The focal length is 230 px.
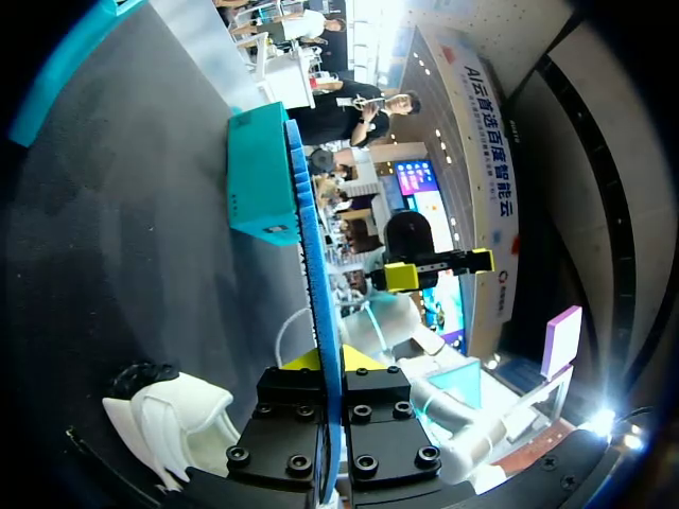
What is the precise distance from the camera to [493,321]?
4.96 meters

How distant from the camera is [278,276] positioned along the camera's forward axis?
700 mm

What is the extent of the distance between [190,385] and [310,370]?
113 millimetres

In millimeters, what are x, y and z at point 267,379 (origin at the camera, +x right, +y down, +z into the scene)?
(-28, 48, 79)

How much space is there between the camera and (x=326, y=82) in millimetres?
1283

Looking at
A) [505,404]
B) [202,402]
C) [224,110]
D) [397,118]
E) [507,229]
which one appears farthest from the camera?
[397,118]

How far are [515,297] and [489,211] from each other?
8.293 feet

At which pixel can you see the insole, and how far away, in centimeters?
[315, 309], 7.9 centimeters

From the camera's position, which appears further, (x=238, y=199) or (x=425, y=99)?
(x=425, y=99)

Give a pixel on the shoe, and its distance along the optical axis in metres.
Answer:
(175,415), 0.095 metres

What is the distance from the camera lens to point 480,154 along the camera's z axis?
177.21 inches

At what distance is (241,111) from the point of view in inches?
20.27

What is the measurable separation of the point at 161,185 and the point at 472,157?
245.86 inches

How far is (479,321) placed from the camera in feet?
16.68

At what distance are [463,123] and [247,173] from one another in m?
6.26

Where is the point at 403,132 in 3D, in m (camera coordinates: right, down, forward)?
(2.310, -4.475, 6.726)

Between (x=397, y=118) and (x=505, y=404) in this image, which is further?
(x=397, y=118)

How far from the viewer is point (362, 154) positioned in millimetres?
6588

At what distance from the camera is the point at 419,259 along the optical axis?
11.35 inches
